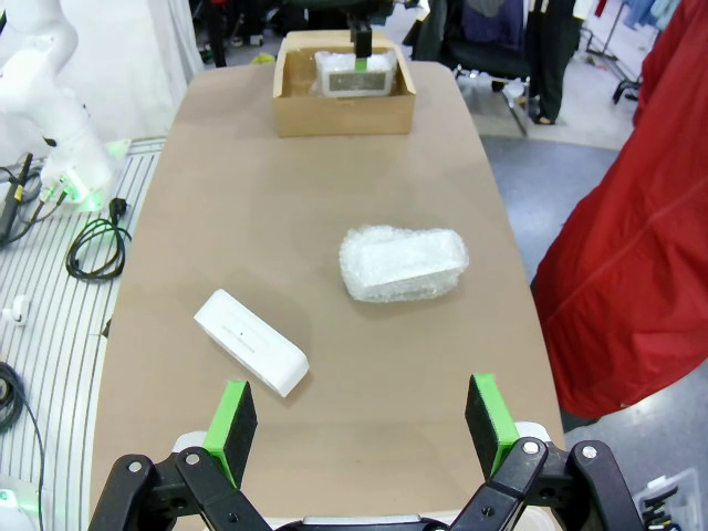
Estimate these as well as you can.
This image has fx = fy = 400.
Along the viewing direction, how far away is point (289,68) in millimeters?
743 millimeters
what is distance of point (550,313) to the camera
In millimeters, please.
646 millimeters
When you look at this photo, can you tell me which of the two, point (460,184) or point (612,277), is positioned farther away from the camera that took it?
Point (460,184)
Check whether point (667,162) lies at a greater depth than point (481,116). (Y/N)
N
Point (550,313) and point (289,68): distance in millimeters?
689 millimeters
What's the camera's distance to point (20,395) in millimeters?
515 millimeters
